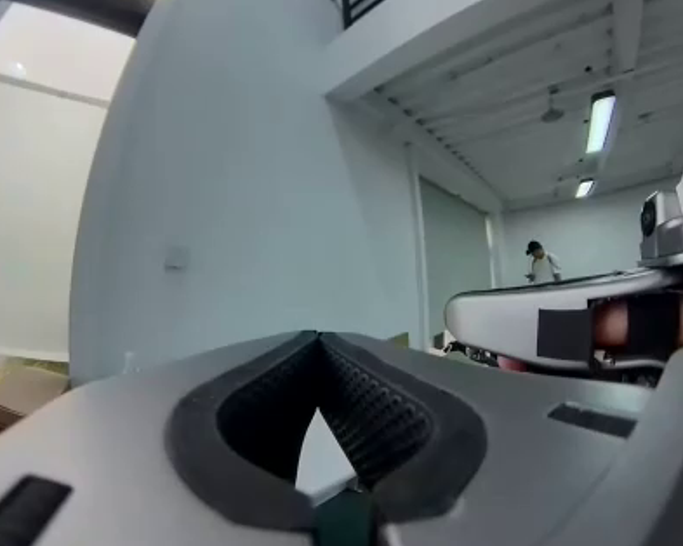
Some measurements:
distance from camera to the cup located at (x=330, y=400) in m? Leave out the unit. Not in the image
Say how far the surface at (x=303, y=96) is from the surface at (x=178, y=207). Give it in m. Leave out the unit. 0.99
